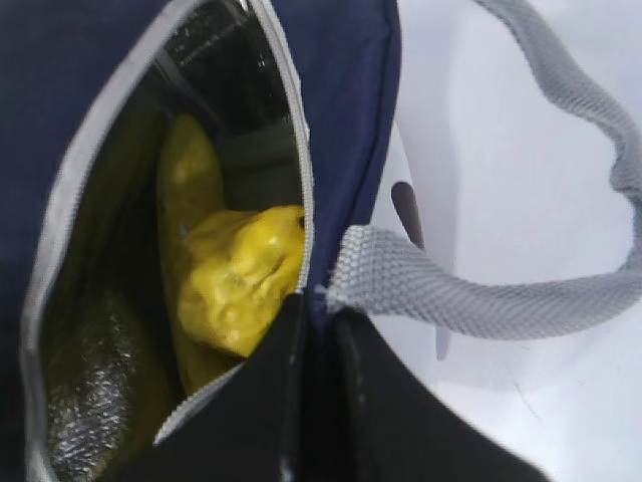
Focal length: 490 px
Need the camera-distance difference: point 279,343 minus point 417,415.
Answer:
~0.021 meters
Need the camera-distance difference: point 524,350 minus point 412,431.
Answer:
~0.242 meters
Need the camera-distance difference: point 492,52 minus point 267,391.
Answer:
~0.249 meters
How far is point 242,376 from where the picture was taken?
Answer:
~0.082 meters
